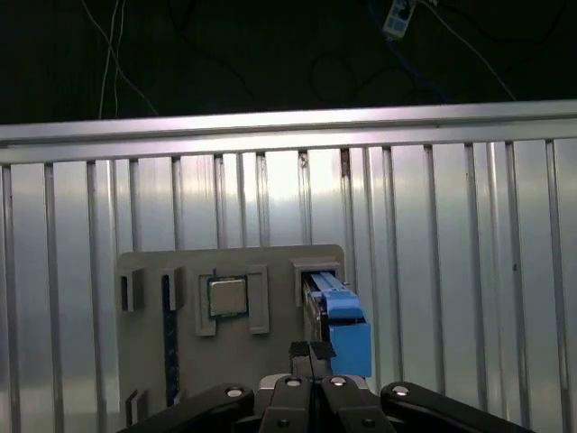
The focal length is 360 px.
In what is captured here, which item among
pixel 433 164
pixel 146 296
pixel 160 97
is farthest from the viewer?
pixel 160 97

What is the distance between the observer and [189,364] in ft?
1.055

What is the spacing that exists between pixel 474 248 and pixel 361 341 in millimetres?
220

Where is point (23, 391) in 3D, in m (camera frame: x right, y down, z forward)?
(-0.243, 0.158, 0.328)

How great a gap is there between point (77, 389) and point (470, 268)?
38.6 cm

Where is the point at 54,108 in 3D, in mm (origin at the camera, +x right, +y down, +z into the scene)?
(-764, -368, 1167)

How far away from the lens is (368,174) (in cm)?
34.0

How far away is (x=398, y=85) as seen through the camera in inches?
46.46

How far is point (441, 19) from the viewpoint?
1186 millimetres

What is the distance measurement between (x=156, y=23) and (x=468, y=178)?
3.905ft

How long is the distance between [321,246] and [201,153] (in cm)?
14.3

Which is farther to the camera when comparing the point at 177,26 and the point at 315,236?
the point at 177,26

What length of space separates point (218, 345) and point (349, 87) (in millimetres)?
1050

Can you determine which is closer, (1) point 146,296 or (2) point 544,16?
(1) point 146,296

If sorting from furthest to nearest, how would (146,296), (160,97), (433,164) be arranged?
(160,97) → (433,164) → (146,296)

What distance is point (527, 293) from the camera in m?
0.340

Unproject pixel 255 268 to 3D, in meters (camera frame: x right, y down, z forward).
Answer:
(-0.027, 0.042, 0.316)

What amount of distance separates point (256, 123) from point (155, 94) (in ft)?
3.206

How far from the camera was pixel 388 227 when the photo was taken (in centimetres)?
34.2

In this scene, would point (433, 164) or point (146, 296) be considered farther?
point (433, 164)

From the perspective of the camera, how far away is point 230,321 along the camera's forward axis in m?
0.323

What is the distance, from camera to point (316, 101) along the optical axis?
1.172 meters

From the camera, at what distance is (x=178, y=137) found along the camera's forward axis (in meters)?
0.343
